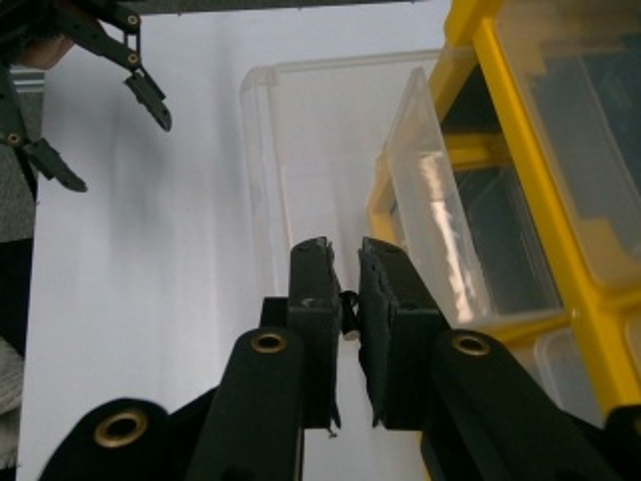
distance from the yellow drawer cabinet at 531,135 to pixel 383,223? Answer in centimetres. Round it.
roughly 19 centimetres

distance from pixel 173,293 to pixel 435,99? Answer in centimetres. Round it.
roughly 24 centimetres

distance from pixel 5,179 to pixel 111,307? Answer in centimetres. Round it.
roughly 93 centimetres

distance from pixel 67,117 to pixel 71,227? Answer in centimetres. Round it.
roughly 11 centimetres

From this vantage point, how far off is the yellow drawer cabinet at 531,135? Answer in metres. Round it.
roughly 0.16 metres

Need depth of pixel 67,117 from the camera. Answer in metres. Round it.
roughly 0.39 metres

